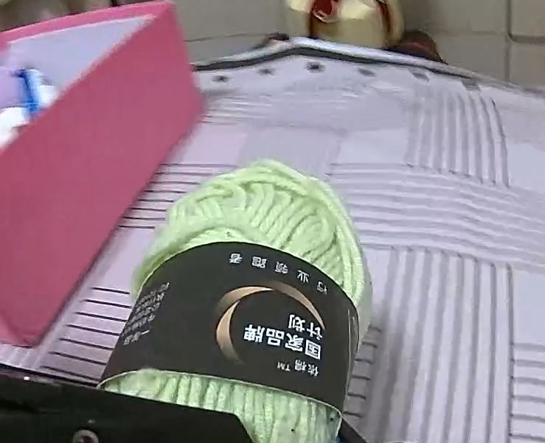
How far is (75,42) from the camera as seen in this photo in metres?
0.490

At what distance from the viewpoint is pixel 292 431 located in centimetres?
10.6

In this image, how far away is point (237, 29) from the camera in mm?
1126

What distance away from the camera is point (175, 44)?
16.77 inches

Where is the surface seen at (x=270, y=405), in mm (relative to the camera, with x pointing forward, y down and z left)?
(108, 37, 0)

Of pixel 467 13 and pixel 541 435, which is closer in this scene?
pixel 541 435

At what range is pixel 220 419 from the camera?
97mm

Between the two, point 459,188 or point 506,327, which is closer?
point 506,327

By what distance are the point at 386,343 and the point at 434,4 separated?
3.008 ft

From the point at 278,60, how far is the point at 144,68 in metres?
0.234

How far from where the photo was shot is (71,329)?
12.06 inches

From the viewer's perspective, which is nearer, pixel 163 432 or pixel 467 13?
pixel 163 432

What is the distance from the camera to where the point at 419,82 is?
1.633ft

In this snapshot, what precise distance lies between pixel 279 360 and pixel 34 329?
8.91 inches

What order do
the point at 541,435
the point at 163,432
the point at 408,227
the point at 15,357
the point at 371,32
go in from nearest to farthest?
1. the point at 163,432
2. the point at 541,435
3. the point at 15,357
4. the point at 408,227
5. the point at 371,32

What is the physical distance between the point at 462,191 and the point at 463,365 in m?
0.141

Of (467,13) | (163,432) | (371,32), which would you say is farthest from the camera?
(467,13)

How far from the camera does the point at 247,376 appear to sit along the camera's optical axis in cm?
11.0

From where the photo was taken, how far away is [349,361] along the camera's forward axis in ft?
0.431

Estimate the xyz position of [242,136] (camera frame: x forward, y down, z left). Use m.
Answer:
(0.451, -0.070, 0.024)

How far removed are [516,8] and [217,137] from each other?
807 millimetres

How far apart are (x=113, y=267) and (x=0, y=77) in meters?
0.252

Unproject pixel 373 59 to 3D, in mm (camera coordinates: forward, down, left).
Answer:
(554, -171, -107)
